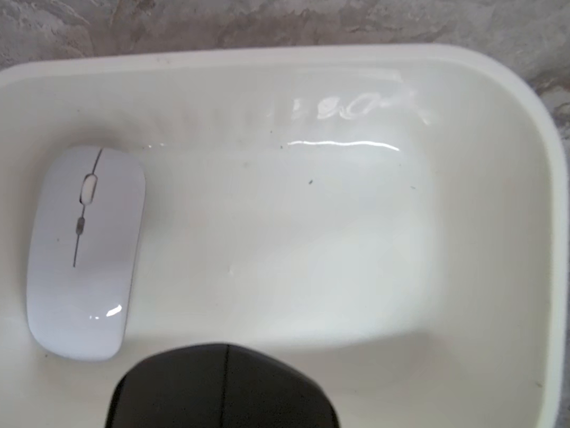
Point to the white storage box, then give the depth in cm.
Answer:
[557,252], 14.5 cm

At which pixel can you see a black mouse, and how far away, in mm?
(220,407), 76 mm

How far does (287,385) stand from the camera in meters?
0.083

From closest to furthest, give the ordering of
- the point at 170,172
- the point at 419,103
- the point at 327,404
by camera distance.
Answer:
the point at 327,404 < the point at 419,103 < the point at 170,172

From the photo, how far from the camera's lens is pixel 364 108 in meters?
0.181

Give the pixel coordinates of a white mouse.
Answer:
[86, 252]

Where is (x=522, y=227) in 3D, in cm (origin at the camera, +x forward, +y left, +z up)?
(15.7, -8.8, -0.6)

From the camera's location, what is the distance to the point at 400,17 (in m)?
0.212

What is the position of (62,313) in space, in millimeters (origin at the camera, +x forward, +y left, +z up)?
(160, 113, -47)

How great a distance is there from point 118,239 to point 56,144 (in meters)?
0.060

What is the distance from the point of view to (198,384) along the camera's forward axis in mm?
80

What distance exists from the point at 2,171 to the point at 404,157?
0.658ft

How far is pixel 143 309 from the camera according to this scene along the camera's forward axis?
187 mm

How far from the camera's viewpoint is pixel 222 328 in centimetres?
19.3

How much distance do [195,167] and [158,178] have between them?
0.071ft

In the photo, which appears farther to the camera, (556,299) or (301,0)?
(301,0)

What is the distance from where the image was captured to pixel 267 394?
80 mm

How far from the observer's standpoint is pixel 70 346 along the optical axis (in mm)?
165

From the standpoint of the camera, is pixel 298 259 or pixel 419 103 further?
pixel 298 259

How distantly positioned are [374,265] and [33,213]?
187mm
